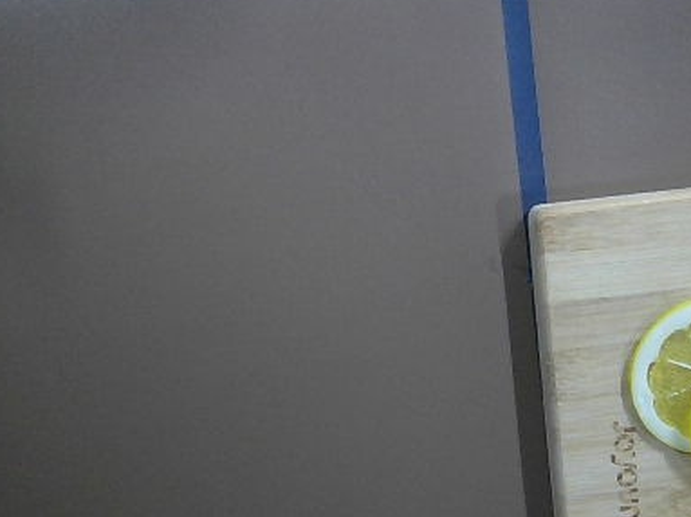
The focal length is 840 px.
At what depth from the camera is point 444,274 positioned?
331mm

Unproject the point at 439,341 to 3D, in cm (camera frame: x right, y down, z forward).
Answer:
(3.7, 3.3, 33.4)

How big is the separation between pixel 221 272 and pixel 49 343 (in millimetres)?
73

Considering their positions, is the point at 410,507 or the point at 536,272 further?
the point at 410,507

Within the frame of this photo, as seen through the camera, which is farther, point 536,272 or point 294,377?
point 294,377

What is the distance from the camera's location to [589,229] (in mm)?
312

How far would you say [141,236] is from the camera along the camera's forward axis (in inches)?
13.18

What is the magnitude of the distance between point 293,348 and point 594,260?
123mm

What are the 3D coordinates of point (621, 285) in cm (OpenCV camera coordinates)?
(10.5, 1.0, 31.3)

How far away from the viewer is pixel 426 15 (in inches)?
12.58

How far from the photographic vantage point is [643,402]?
31.6 cm

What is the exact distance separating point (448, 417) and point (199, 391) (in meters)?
0.100

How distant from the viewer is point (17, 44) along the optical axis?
0.329 meters

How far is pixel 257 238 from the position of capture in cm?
33.3

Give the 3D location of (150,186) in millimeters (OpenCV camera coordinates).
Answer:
(-75, -28, 332)

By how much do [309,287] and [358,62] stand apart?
0.090 metres

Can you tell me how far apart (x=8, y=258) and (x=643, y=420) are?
0.833ft

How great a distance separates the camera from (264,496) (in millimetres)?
344

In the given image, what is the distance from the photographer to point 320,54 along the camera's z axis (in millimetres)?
323

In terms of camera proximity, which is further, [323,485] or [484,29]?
[323,485]

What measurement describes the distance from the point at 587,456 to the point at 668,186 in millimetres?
111
